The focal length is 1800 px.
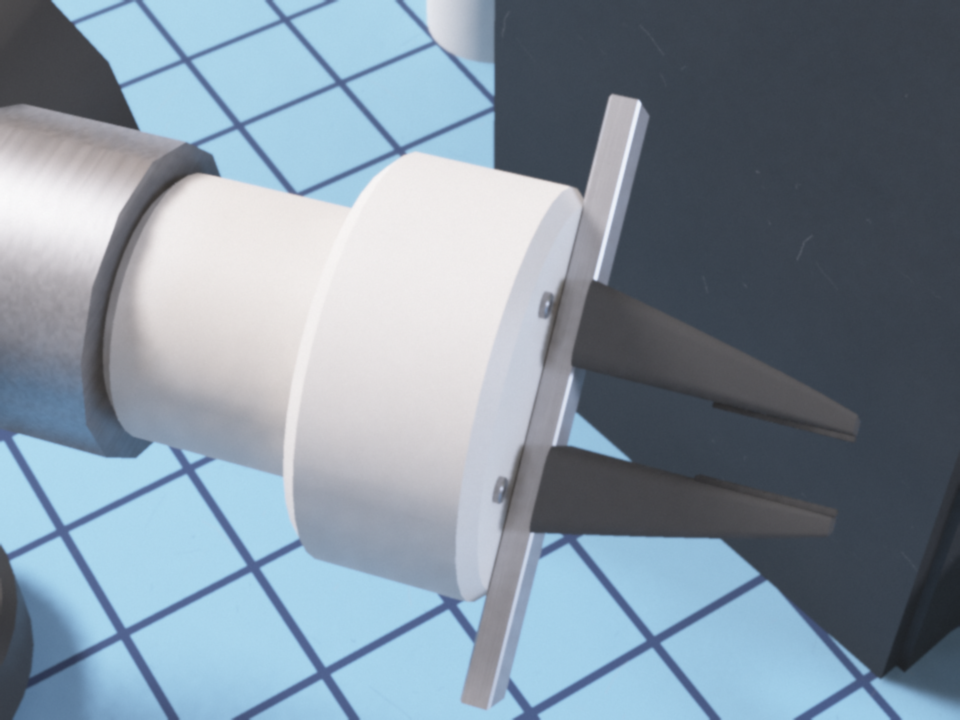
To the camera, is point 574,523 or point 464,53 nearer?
point 574,523

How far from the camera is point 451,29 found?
776 mm

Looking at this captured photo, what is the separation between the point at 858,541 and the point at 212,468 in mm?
231

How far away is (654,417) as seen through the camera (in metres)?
0.62

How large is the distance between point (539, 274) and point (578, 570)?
319 millimetres

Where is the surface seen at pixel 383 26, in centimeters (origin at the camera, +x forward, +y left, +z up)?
(79.8, 4.3, 14.8)

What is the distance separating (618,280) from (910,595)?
0.445 feet

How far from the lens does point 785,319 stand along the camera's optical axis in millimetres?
525

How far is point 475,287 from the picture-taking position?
30.9 cm

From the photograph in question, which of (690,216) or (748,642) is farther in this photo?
(748,642)

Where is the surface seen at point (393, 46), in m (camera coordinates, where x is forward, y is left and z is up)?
(0.789, 0.038, 0.137)

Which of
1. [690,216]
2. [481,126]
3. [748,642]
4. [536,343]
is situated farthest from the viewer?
[481,126]

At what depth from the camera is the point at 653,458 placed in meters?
0.63

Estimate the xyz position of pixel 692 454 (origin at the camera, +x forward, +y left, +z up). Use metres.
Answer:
(0.610, -0.072, -0.032)

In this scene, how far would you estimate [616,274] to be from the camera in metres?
0.59

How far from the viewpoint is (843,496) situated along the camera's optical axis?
21.69 inches

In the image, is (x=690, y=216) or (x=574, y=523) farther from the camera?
(x=690, y=216)

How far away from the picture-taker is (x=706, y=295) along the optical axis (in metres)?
0.55

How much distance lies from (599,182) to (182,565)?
32.8 cm

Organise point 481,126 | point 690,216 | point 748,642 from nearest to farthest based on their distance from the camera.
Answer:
point 690,216
point 748,642
point 481,126

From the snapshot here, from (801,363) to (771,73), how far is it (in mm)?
98

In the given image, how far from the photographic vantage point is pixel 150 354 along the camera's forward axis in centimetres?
33.3

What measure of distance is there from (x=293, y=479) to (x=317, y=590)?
0.30 m
